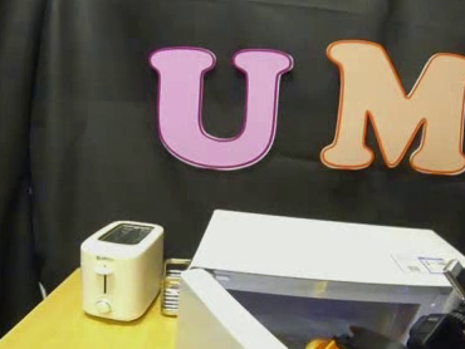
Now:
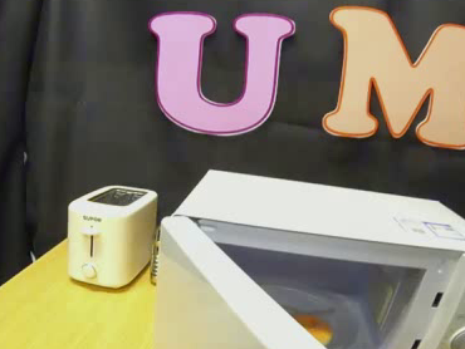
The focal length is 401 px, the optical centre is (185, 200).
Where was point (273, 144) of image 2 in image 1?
[273, 178]
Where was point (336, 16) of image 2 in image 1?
[332, 51]
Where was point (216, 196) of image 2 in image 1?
[224, 244]
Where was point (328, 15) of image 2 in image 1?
[325, 50]
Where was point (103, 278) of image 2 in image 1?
[117, 312]
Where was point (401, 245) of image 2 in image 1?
[397, 285]
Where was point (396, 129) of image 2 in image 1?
[391, 160]
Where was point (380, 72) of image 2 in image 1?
[375, 104]
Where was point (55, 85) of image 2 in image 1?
[58, 122]
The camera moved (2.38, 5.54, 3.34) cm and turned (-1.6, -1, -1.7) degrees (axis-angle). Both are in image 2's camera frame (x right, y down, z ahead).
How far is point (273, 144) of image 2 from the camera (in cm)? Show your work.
Match in image 1: (273, 178)
Lens distortion: too large to triangulate
Depth by eye ≈ 80.2 cm
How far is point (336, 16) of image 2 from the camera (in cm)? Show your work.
Match in image 1: (332, 51)
Lens distortion: too large to triangulate
Depth by eye ≈ 68.9 cm
